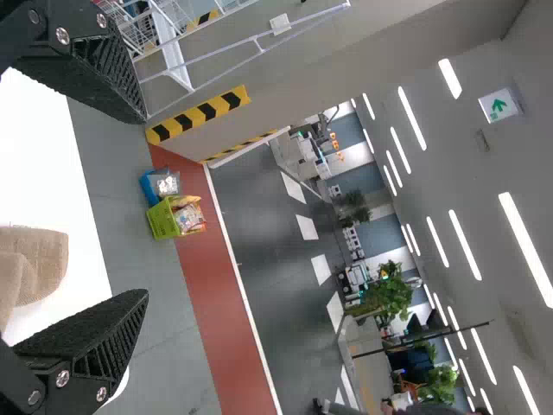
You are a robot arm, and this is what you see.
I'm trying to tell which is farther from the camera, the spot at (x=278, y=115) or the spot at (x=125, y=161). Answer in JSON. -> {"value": "spot at (x=278, y=115)"}
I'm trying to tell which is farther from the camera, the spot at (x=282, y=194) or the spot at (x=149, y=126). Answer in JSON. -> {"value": "spot at (x=282, y=194)"}
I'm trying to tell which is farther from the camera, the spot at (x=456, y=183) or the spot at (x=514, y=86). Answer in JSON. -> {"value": "spot at (x=456, y=183)"}
